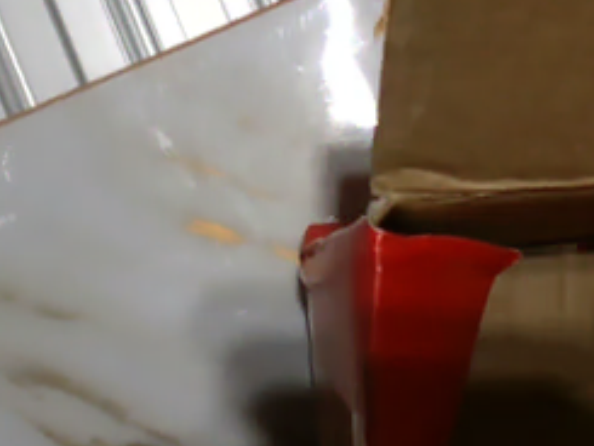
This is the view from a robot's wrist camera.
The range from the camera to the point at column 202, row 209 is 35 cm.
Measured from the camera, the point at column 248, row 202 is 35 cm away.
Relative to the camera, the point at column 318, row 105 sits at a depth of 35 cm.
